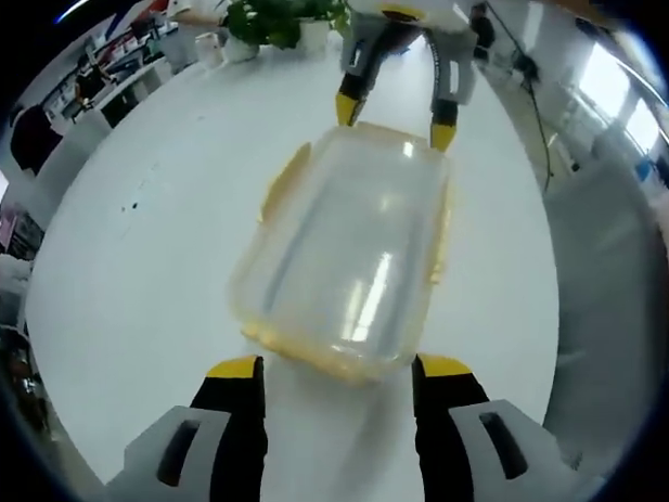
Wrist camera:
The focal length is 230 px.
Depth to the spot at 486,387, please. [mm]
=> roughly 143 mm
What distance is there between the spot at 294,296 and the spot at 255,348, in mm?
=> roughly 55 mm
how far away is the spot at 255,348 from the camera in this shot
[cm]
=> roughly 16.7 cm
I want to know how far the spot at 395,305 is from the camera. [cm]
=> roughly 17.6 cm
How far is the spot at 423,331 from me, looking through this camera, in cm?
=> roughly 17.0 cm
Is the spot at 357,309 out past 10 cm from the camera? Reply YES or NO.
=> YES
